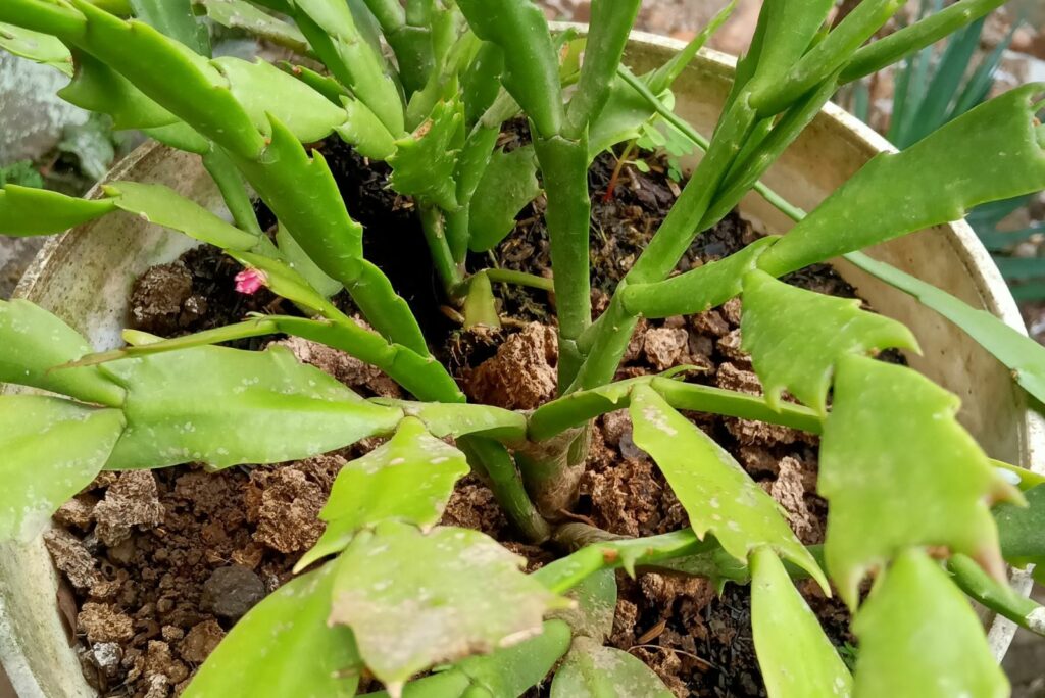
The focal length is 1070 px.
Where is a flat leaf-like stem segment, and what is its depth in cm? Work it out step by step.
Position in the image: (236, 409)
Opposite edges: (123, 407), (401, 413)
Span in the image = √((401 - 123)² + (413 - 407)²) = 278 px
Actual span ≈ 4.2 cm
Distance = focal length · actual span / span in the image = 1070 · 4.2 / 278 = 16.2 cm
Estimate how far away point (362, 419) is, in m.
0.17
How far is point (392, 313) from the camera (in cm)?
18.6
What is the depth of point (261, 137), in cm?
15.4
